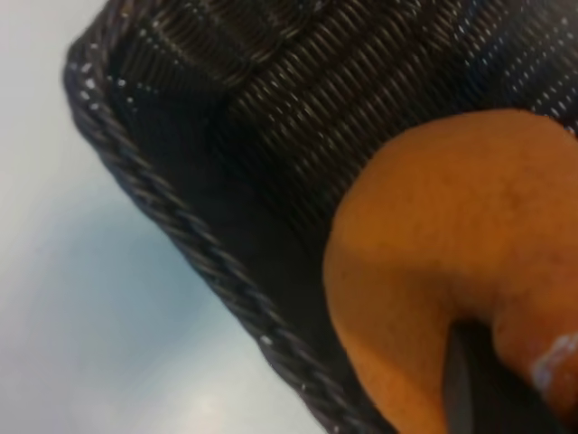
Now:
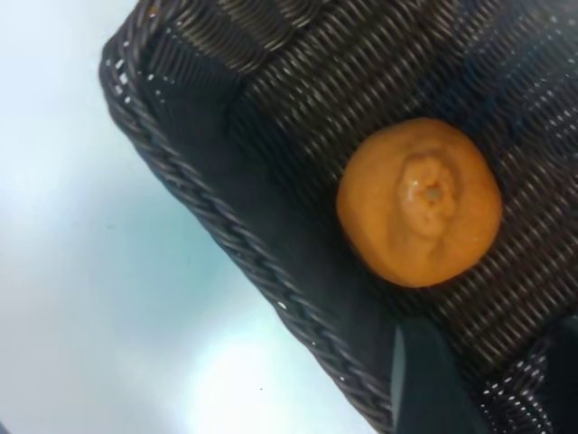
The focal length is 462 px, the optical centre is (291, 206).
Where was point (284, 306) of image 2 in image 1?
[270, 341]
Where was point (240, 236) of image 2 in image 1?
[219, 259]
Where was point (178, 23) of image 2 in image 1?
[154, 24]
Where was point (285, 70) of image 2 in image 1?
[273, 83]
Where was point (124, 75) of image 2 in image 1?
[91, 80]
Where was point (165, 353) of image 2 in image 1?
[137, 398]
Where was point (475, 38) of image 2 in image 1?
[477, 47]
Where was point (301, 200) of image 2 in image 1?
[291, 223]
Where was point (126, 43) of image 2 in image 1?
[94, 45]
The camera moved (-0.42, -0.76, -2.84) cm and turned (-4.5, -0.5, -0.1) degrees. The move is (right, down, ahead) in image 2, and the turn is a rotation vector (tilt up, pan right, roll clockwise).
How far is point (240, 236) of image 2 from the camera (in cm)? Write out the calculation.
Same point in image 1: (219, 259)
Lens distortion: small
With the camera's turn undone = (219, 259) rotated by (4.5, 0.5, 0.1) degrees = (223, 222)
Disparity in x = 223 - 240 = -17 px
Pixels from centre = 223 - 291 = -68 px
Depth = (focal length × move right - pixels from centre × move ahead) / disparity = (462 × (-0.42) - (-68) × (-2.84)) / (-17) = (-194.04 - 193.12) / (-17) = -387.16 / (-17) = 22.8 cm
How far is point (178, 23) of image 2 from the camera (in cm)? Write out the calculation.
Same point in image 1: (154, 24)
Lens distortion: small
With the camera's turn undone = (154, 24) rotated by (4.5, 0.5, 0.1) degrees = (154, -19)
Disparity in y = -19 - 23 = -42 px
Pixels from centre = -19 - 206 = -225 px
Depth = (focal length × move down - pixels from centre × move ahead) / disparity = (462 × (-0.76) - (-225) × (-2.84)) / (-42) = (-351.12 - 639) / (-42) = -990.12 / (-42) = 23.6 cm
